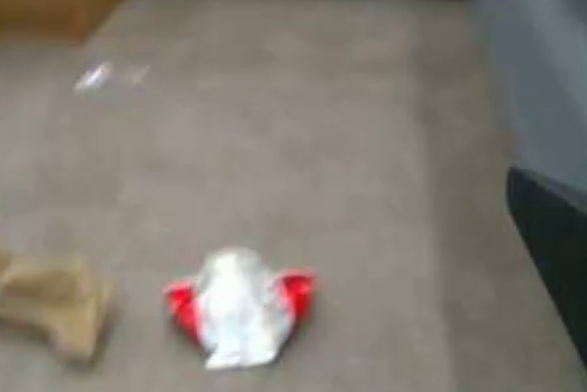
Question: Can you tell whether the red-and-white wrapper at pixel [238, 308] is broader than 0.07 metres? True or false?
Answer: True.

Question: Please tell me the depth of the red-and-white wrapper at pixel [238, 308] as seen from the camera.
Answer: About 658 millimetres.

